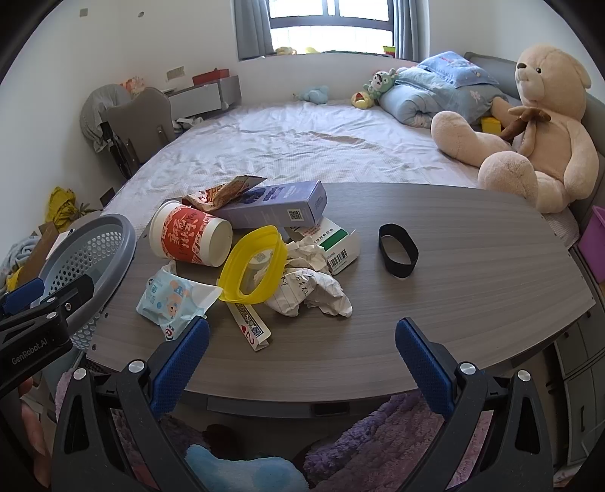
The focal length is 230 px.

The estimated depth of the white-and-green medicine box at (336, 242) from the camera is 23.0 cm.
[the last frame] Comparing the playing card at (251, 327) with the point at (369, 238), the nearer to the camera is the playing card at (251, 327).
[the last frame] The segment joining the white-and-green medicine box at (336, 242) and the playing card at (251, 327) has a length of 11.5 cm.
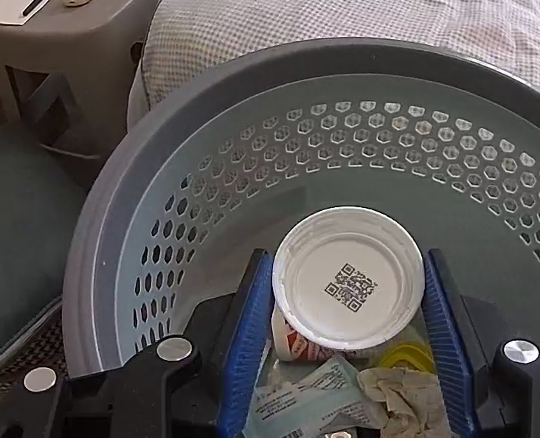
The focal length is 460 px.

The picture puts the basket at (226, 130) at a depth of 22.0 cm.
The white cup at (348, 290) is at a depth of 11.9 cm.
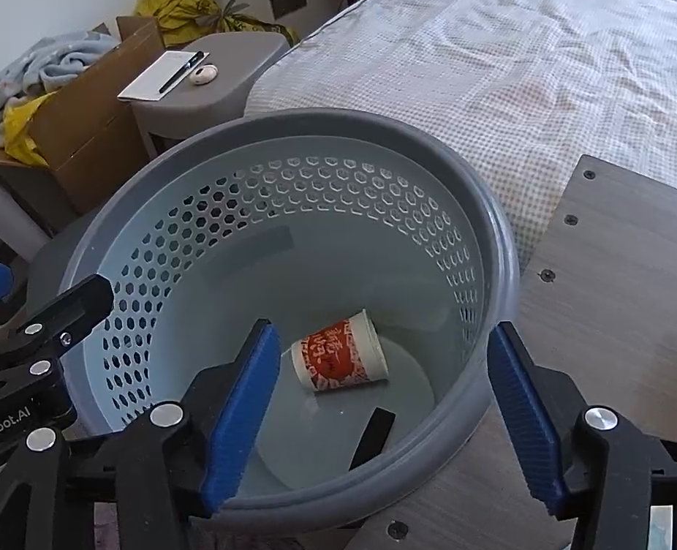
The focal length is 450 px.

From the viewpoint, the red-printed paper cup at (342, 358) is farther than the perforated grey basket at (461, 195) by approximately 17.1 cm.
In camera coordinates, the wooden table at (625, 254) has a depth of 20.9 cm.
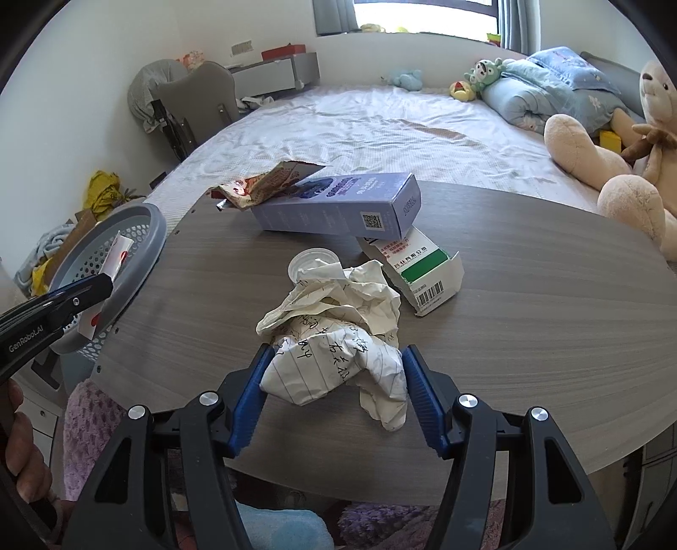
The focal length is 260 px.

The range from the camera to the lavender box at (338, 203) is 17.3 cm.
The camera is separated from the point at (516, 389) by 12.9 cm.
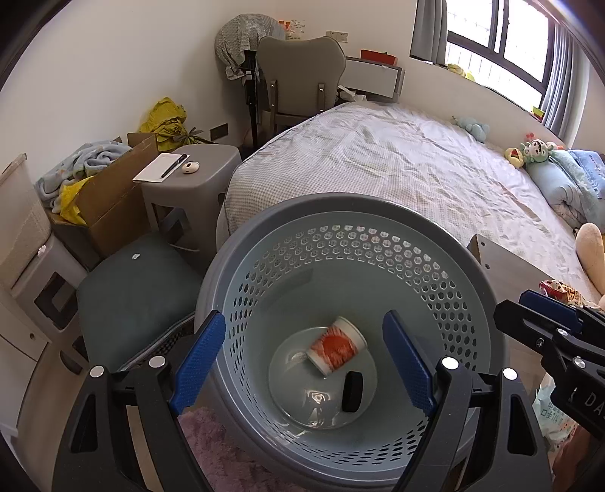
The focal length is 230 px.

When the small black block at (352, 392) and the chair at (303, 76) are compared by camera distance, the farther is the chair.
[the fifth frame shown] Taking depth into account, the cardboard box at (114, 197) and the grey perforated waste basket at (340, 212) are 78.3 cm apart.
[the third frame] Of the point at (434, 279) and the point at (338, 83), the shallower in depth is the point at (434, 279).
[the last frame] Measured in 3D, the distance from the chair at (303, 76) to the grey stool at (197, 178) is 83.3 cm.
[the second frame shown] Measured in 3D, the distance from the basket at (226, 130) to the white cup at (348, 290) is 12.6 cm.
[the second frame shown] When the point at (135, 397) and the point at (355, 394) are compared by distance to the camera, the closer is the point at (135, 397).
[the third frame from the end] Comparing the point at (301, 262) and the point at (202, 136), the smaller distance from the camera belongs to the point at (202, 136).
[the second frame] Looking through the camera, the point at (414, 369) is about 31.8 cm away.
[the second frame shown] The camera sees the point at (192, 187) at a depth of 22.2 cm.
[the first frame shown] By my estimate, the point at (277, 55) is 126.4 cm from the camera.
